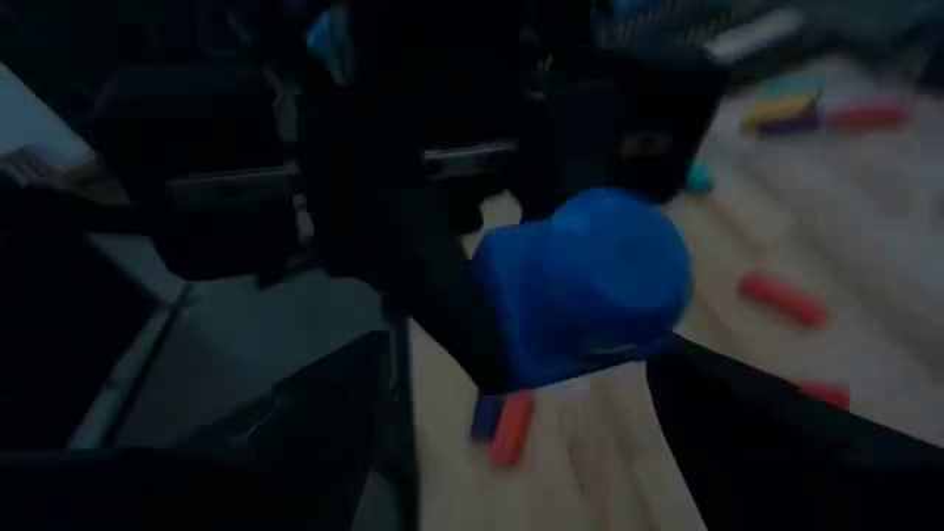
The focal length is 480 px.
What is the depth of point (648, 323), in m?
0.08
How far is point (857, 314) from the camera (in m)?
0.43
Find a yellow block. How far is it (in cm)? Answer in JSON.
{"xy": [785, 108], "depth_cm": 65.3}
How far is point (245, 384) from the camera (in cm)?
200.1
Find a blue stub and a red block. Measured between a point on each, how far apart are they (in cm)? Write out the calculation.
Blue stub: at (581, 272), depth: about 8.2 cm
Red block: at (509, 440), depth: about 45.5 cm
Gap in the image plane: about 16.4 cm
Depth gap = 45.5 - 8.2 = 37.3 cm
Straight-line distance = sqrt(gap in the image plane^2 + depth gap^2) = sqrt(16.4^2 + 37.3^2) = 40.7 cm
